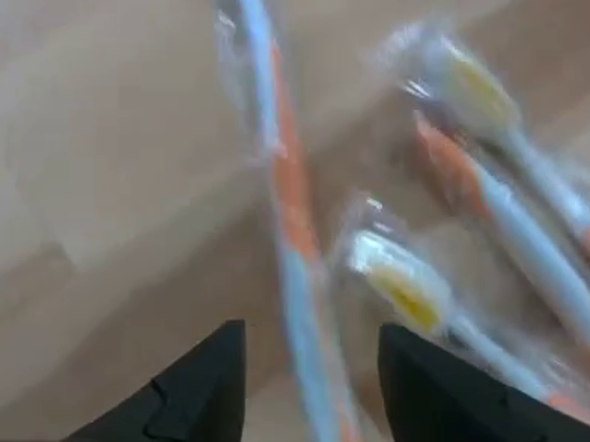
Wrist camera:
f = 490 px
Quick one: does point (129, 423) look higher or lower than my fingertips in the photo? Lower.
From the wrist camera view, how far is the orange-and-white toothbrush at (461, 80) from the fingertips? 9.1 centimeters.
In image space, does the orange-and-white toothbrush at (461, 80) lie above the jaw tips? Yes.
